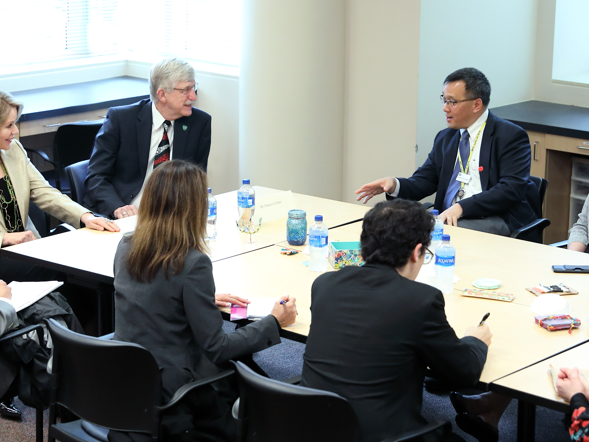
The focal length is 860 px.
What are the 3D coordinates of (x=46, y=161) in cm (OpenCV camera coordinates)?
(-179, -43, 612)

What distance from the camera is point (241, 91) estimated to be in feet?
18.8

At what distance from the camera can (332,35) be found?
5.57m

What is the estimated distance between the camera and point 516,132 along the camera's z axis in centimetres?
438

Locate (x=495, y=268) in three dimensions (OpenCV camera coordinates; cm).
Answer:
(79, 19, 339)

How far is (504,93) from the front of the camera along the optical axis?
589cm

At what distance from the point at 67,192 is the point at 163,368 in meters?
3.01

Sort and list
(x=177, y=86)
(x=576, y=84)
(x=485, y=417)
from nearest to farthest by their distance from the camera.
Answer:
1. (x=485, y=417)
2. (x=177, y=86)
3. (x=576, y=84)

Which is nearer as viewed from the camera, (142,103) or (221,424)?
(221,424)

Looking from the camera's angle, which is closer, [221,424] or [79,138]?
[221,424]

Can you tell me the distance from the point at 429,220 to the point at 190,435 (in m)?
1.00

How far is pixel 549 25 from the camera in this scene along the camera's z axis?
5.95 meters

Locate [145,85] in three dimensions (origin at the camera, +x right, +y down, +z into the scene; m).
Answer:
(-1.17, -1.07, 6.70)

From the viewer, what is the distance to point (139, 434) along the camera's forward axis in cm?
258

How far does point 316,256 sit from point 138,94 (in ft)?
11.1

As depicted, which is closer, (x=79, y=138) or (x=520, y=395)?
(x=520, y=395)

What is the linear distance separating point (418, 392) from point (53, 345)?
3.78ft

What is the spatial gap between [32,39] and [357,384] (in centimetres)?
514

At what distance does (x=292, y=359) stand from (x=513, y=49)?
9.40ft

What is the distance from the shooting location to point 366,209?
14.4ft

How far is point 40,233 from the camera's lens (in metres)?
4.49

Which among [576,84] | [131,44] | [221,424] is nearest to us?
[221,424]

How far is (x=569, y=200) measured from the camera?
565cm
